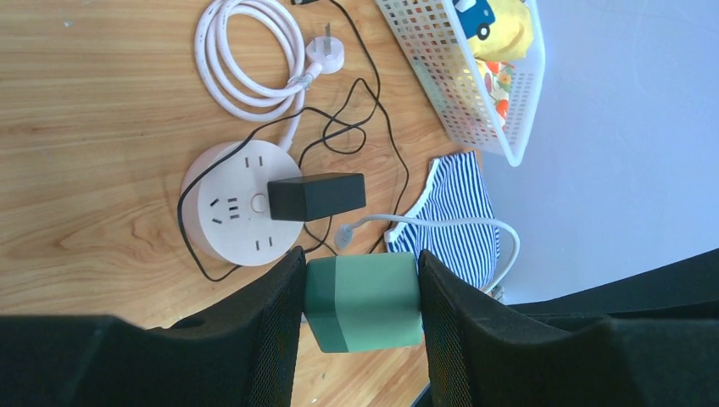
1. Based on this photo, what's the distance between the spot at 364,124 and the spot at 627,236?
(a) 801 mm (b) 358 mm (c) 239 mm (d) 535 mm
d
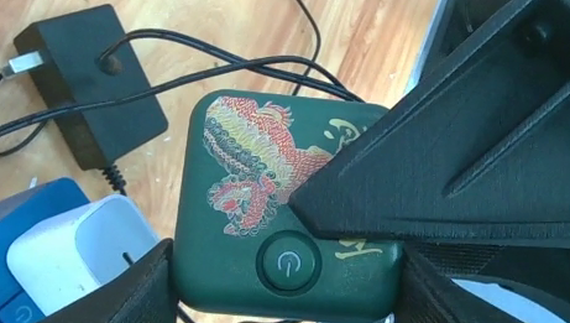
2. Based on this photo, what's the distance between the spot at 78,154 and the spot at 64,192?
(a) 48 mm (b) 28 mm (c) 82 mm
c
